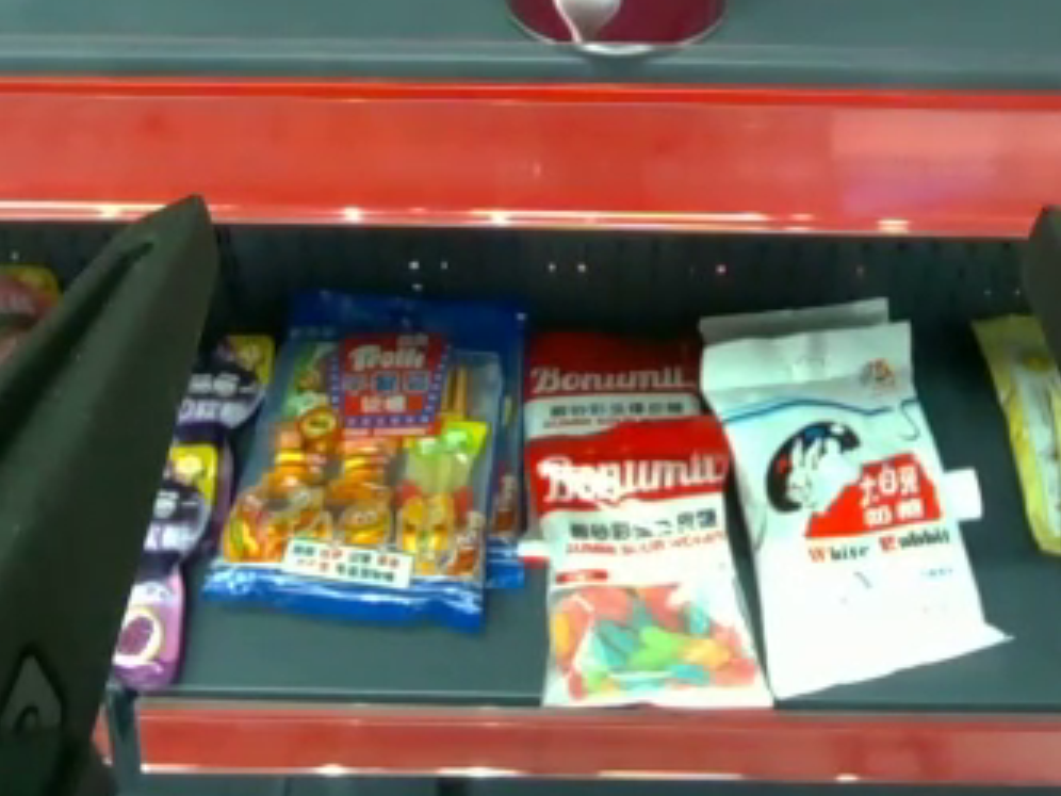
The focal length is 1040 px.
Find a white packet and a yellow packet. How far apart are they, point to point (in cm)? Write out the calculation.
White packet: at (874, 602), depth ≈ 59.5 cm
Yellow packet: at (1014, 343), depth ≈ 74.2 cm
Difference across the image ≈ 20.5 cm
Depth difference = 74.2 − 59.5 = 14.7 cm
Distance = √(difference across the image² + depth difference²) = √(20.5² + 14.7²) = 25.2 cm
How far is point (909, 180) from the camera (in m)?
0.28
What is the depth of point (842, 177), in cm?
28.1
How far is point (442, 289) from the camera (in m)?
0.76
